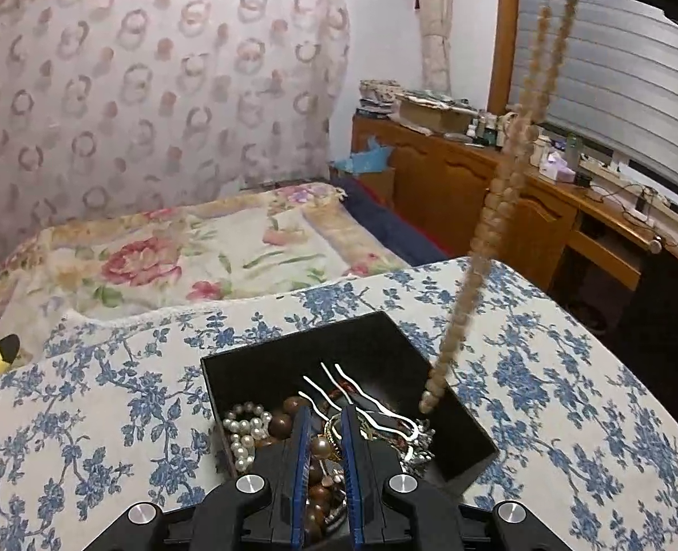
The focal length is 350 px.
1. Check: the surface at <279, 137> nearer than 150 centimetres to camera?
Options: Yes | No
No
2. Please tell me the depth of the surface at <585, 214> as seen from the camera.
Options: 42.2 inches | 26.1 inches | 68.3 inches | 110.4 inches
42.2 inches
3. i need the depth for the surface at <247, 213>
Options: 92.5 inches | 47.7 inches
47.7 inches
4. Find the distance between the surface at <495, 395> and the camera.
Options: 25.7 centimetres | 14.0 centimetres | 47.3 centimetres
25.7 centimetres
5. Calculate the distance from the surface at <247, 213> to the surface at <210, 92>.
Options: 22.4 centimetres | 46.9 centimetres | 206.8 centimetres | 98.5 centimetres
98.5 centimetres
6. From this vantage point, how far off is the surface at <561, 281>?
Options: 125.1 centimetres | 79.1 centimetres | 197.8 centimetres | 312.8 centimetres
125.1 centimetres
